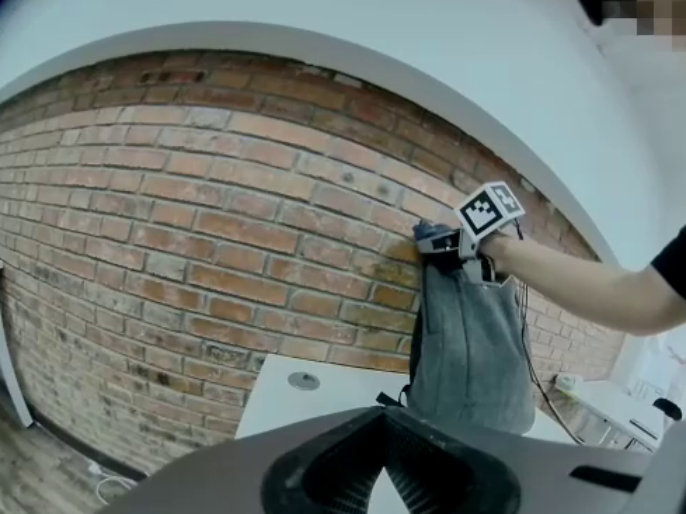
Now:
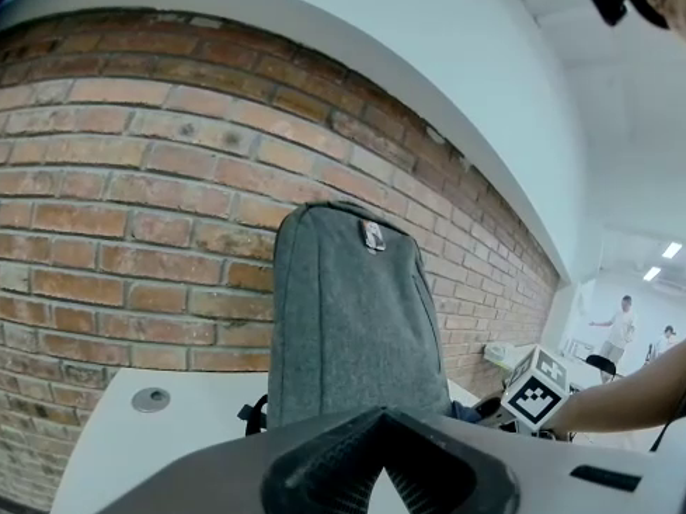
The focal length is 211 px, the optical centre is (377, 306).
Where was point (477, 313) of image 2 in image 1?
[553, 343]
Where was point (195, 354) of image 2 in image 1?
[335, 350]
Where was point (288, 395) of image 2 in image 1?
[444, 381]
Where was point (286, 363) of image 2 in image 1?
[444, 360]
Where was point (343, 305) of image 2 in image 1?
[476, 326]
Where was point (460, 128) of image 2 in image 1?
[550, 183]
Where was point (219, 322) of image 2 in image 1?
[360, 328]
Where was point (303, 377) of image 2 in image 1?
[456, 370]
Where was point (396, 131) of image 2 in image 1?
hidden
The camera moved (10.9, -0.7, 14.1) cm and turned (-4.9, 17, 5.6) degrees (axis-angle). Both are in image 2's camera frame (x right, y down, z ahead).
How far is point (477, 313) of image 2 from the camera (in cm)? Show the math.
Match in image 1: (553, 343)
Lens distortion: too large to triangulate
Estimated depth ≈ 85.2 cm
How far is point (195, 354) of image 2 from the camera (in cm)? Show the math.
Match in image 1: (335, 350)
Lens distortion: too large to triangulate
Estimated depth ≈ 32.6 cm
